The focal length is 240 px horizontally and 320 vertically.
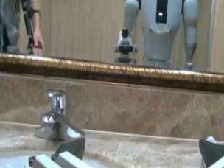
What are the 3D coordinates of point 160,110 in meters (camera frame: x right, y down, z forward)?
(0.068, 0.028, 0.336)

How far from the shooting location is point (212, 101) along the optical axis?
0.326 metres

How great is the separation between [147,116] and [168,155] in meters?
0.055

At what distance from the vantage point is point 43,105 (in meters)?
0.352

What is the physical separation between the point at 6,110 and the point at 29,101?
0.114 feet

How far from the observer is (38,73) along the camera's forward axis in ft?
1.132

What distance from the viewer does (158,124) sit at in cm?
33.8

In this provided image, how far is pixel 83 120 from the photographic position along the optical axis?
1.146 feet

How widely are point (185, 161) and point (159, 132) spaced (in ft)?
0.192

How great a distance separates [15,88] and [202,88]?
0.854ft

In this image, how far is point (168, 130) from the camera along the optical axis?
13.29 inches

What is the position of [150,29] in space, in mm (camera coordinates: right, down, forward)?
(105, -114, 662)

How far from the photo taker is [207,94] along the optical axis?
1.072 ft

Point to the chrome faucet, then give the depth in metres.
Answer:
(55, 117), 0.317 metres

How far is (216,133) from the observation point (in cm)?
33.0
